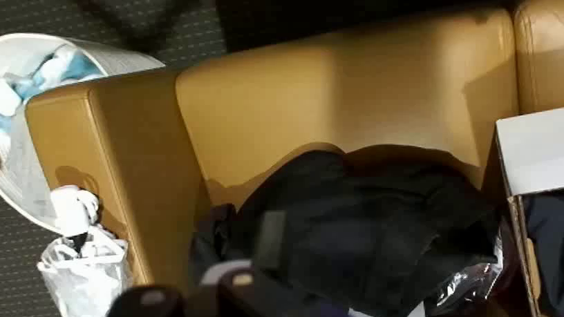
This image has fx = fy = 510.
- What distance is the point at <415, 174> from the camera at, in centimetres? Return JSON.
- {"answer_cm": 79.8}
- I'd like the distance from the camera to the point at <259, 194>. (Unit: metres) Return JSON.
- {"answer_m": 0.878}
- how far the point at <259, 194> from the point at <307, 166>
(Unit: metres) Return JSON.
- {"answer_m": 0.103}
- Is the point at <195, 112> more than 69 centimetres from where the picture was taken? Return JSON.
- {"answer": true}
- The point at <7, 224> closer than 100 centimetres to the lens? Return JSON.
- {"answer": false}
